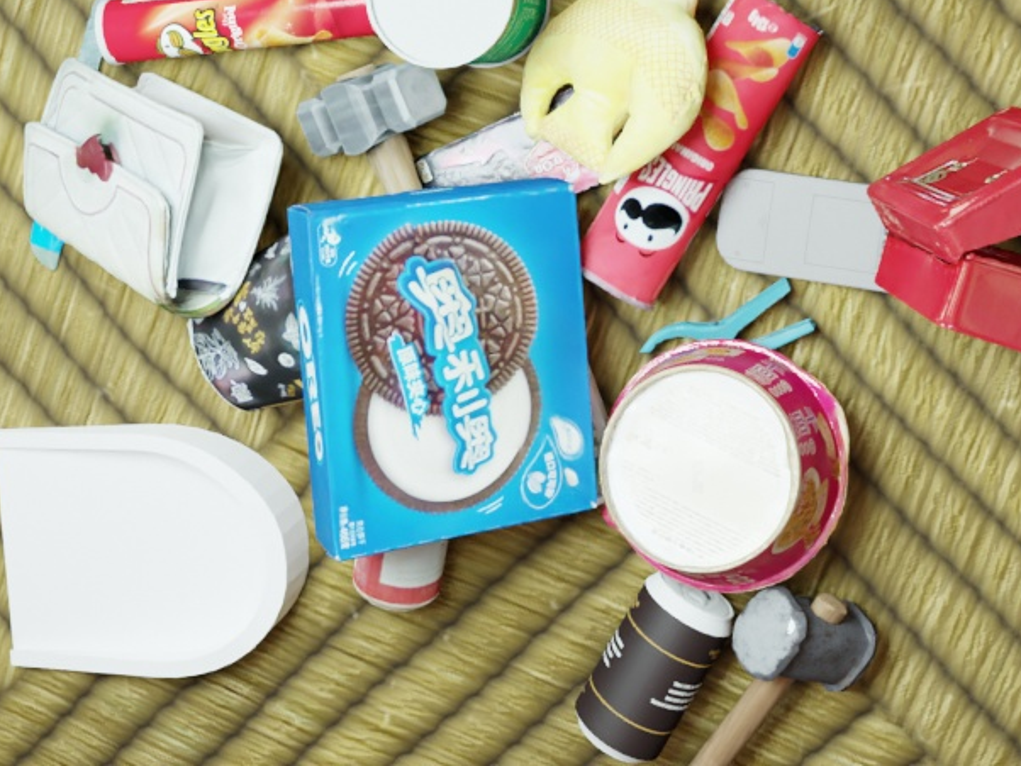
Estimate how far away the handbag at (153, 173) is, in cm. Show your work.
Edges: (25, 131), (266, 216)
True span across the view: about 18.6 cm
Span in pixels = sqrt((266 - 25)^2 + (216 - 131)^2) = 256 px
Focal length: about 1560 px
Distance from the camera = focal length * true span / span in pixels = 1560 * 18.6 / 256 = 113.3 cm
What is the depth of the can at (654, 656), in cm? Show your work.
Edges: (699, 589), (604, 753)
True span across the view: about 13.8 cm
Span in pixels = sqrt((699 - 604)^2 + (753 - 589)^2) = 190 px
Distance from the camera = focal length * true span / span in pixels = 1560 * 13.8 / 190 = 113.3 cm
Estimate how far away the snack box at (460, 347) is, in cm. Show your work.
Edges: (426, 190), (458, 538)
True span across the view: about 24.1 cm
Span in pixels = sqrt((458 - 426)^2 + (538 - 190)^2) = 349 px
Distance from the camera = focal length * true span / span in pixels = 1560 * 24.1 / 349 = 107.7 cm
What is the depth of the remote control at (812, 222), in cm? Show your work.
Edges: (717, 216), (885, 239)
True span across the view: about 12.2 cm
Span in pixels = sqrt((885 - 717)^2 + (239 - 216)^2) = 170 px
Distance from the camera = focal length * true span / span in pixels = 1560 * 12.2 / 170 = 112.0 cm
